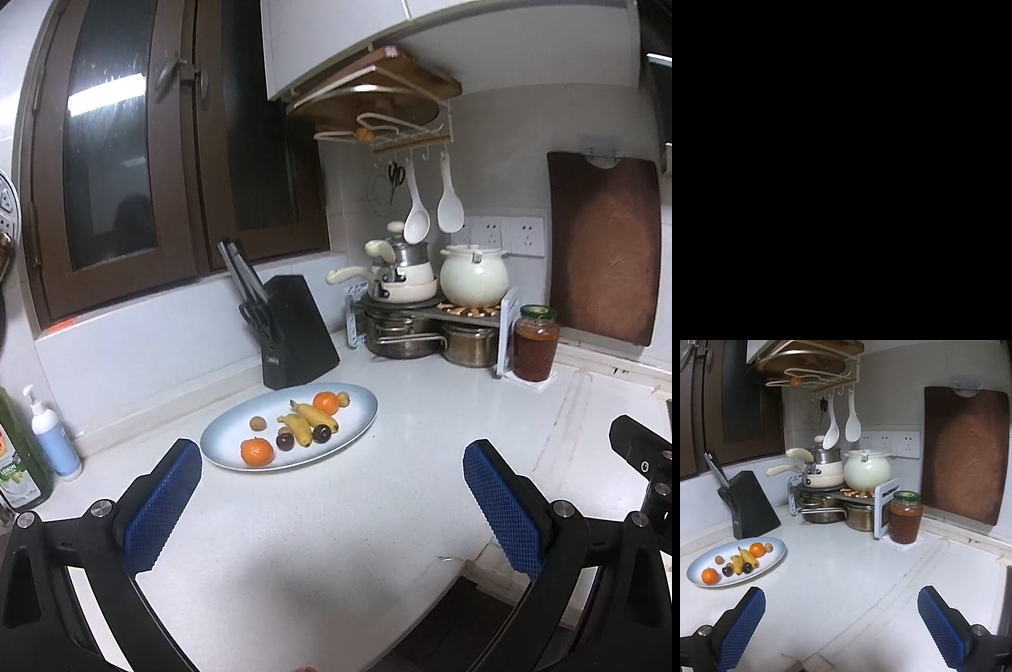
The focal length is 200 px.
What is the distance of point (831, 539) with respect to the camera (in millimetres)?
627

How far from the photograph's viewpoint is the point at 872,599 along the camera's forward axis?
375 mm

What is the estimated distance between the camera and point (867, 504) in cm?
63.4

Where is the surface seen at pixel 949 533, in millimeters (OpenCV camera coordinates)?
(346, 83, 601)

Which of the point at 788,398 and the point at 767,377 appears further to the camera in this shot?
the point at 788,398

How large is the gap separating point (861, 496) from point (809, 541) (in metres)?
0.22

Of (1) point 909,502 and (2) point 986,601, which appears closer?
(2) point 986,601

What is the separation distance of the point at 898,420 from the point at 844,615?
0.61m

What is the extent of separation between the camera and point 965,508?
0.53 metres

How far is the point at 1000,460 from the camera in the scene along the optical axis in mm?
419

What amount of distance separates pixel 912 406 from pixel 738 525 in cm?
70.6

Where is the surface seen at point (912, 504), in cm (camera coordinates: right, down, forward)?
(18.7, -0.6, 54.5)

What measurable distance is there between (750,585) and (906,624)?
36.0 cm

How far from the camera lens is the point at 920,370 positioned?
51.4cm

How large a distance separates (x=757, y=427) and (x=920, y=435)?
25.11 inches

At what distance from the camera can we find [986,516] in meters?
0.48

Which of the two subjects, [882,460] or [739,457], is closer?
[882,460]

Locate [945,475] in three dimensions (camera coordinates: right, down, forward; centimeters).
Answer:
(30.1, -10.1, 55.3)

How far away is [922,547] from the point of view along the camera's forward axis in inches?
21.99

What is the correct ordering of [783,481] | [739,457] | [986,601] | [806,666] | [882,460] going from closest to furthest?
[806,666] → [986,601] → [882,460] → [739,457] → [783,481]

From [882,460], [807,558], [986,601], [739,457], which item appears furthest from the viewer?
[739,457]

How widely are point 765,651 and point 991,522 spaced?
2.097 ft

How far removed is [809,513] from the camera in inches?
28.93
